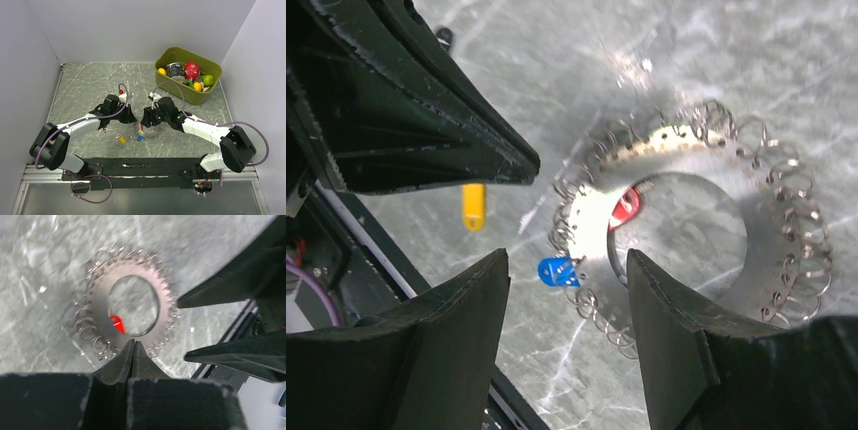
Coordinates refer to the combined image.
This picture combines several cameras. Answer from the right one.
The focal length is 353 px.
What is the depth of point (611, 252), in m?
0.243
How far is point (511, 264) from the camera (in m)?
0.280
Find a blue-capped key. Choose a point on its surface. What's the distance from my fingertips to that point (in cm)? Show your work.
Where the fingertips would meet: at (566, 257), depth: about 14.9 cm
Blue-capped key: at (555, 271), depth: about 25.7 cm
Ahead = object depth - fingertip depth = 25.7 - 14.9 = 10.8 cm
Right of the fingertips: about -1.2 cm
Down from the fingertips: about 2.4 cm
Straight-line distance = sqrt(ahead^2 + right^2 + down^2) = sqrt(10.8^2 + (-1.2)^2 + 2.4^2) = 11.1 cm
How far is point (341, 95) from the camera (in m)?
0.123
